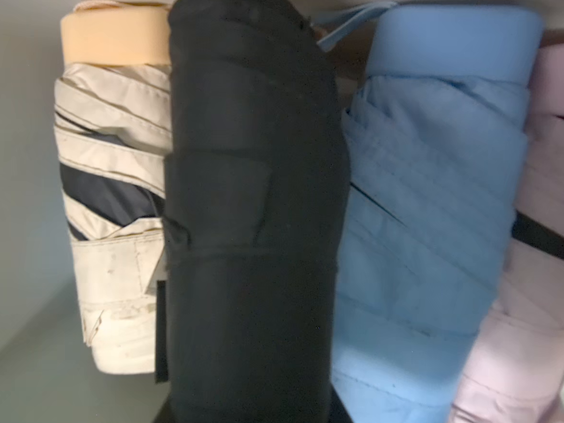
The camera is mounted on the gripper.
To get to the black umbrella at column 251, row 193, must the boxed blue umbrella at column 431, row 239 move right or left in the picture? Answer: left
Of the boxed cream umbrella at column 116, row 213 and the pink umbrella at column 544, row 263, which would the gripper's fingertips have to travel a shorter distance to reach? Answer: boxed cream umbrella
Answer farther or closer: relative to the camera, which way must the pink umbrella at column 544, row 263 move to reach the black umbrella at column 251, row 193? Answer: closer
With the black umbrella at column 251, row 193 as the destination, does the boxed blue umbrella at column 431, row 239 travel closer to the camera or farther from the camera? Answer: closer
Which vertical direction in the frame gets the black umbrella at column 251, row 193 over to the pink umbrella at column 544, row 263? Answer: down
